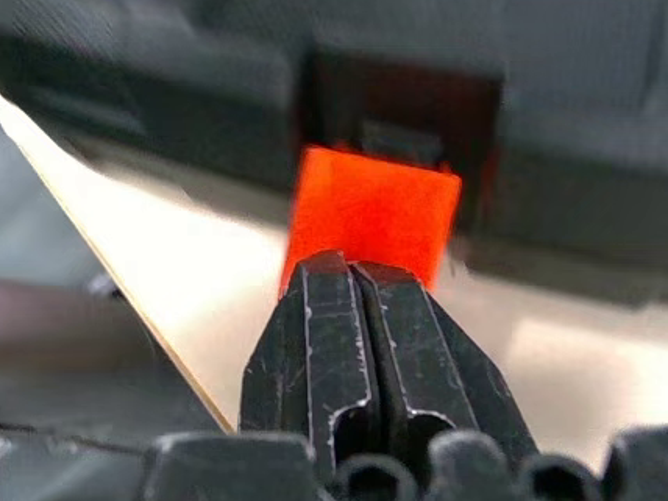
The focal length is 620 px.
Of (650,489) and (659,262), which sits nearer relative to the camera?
(650,489)

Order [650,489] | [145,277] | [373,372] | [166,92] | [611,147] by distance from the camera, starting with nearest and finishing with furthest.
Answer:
[650,489]
[373,372]
[611,147]
[166,92]
[145,277]

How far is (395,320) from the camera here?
0.07 metres

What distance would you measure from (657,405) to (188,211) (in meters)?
0.13

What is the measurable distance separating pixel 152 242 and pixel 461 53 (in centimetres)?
10.5

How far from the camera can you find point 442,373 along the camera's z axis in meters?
0.07

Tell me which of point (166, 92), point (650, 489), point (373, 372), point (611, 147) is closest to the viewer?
point (650, 489)

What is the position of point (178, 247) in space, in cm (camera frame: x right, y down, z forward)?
(-4.4, -0.1, 17.4)

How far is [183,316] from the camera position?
163 mm

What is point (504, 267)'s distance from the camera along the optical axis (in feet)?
0.47

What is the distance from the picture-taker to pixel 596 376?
0.14 metres

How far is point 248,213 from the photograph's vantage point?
16.7 cm

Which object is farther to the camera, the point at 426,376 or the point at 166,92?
the point at 166,92

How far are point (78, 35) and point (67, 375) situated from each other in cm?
30.9

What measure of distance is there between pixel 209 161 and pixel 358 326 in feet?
0.27

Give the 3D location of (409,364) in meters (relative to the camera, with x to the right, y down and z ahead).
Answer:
(0.008, 0.012, 0.067)

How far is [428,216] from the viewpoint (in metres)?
0.11

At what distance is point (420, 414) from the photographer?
6.2 centimetres

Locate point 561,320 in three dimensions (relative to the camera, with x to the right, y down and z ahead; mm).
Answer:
(53, 16, 145)

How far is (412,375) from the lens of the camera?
6.6 centimetres

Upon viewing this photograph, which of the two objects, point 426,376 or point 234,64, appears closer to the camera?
point 426,376

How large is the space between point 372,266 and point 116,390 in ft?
1.21

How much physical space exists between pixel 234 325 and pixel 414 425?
0.339 ft
